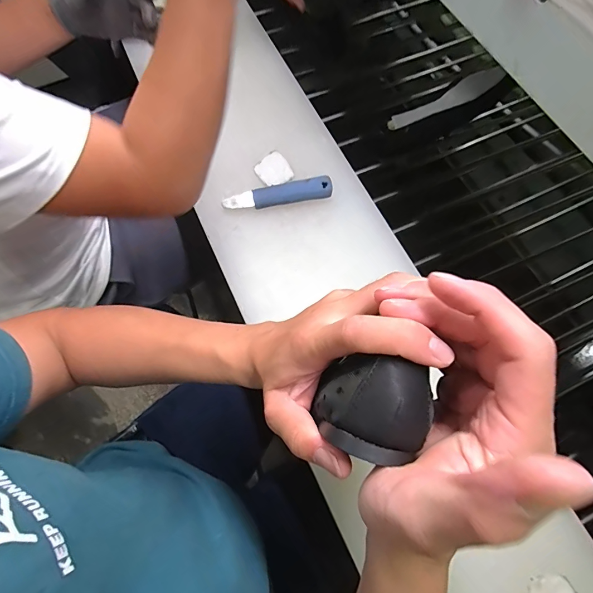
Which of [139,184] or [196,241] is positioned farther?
[196,241]

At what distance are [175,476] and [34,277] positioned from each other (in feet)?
1.157

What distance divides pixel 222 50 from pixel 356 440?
352 millimetres

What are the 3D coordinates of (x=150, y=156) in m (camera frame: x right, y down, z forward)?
(-0.138, -0.132, 0.351)

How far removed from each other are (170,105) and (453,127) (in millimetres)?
513

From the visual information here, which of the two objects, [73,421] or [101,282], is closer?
[101,282]

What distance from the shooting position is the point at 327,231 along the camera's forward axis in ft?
1.719

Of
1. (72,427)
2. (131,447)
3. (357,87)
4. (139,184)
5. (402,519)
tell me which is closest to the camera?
(402,519)

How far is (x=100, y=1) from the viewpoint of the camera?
1.674ft

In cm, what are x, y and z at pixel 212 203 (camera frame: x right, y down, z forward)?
(-11.8, -13.0, 51.9)

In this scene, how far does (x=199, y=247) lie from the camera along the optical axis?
0.747 metres

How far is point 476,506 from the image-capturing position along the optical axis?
0.118 m

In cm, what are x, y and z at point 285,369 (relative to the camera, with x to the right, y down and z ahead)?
(-0.7, 4.8, 24.7)

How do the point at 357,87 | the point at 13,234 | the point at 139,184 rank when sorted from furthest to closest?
1. the point at 357,87
2. the point at 13,234
3. the point at 139,184

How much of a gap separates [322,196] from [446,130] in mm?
285

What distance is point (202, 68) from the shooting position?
1.072 ft

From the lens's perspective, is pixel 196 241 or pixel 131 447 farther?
pixel 196 241

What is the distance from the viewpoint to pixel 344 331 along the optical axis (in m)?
0.199

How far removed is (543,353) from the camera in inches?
6.05

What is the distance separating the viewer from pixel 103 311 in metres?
0.376

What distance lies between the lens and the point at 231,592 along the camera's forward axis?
0.311 m

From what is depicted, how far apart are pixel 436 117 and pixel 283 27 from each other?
405 millimetres

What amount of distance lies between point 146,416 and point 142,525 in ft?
1.073
